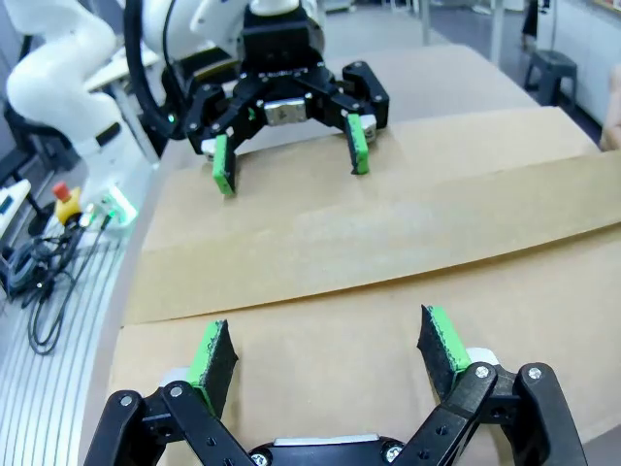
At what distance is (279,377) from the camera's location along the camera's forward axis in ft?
0.468

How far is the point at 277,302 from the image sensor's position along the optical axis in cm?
19.6

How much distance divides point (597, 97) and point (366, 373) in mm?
2237

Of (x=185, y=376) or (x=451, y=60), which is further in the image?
(x=451, y=60)

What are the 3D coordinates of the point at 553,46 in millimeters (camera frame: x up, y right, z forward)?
(1242, 1535, 1641)

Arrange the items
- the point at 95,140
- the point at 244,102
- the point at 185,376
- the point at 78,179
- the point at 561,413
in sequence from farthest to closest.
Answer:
the point at 78,179, the point at 95,140, the point at 244,102, the point at 185,376, the point at 561,413

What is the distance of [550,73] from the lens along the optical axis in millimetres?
1454

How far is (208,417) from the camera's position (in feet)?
0.264

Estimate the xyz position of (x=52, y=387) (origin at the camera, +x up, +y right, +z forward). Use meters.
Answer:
(-0.217, -0.383, 0.376)

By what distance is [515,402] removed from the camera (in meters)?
0.081

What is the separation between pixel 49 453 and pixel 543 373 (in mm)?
523

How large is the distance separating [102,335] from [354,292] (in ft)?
0.857

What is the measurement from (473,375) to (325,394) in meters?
0.067

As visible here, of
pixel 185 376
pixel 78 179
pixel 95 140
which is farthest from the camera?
pixel 78 179

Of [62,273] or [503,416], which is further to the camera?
[62,273]

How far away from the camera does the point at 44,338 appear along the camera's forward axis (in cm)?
44.1

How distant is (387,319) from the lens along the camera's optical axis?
0.153 meters

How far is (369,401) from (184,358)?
0.299ft

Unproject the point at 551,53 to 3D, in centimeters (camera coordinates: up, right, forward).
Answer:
(109.0, 139.1, 152.6)

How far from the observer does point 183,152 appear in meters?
0.445

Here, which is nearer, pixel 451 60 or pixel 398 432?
pixel 398 432

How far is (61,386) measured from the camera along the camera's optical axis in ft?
1.238

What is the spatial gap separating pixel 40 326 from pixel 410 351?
2.006 feet
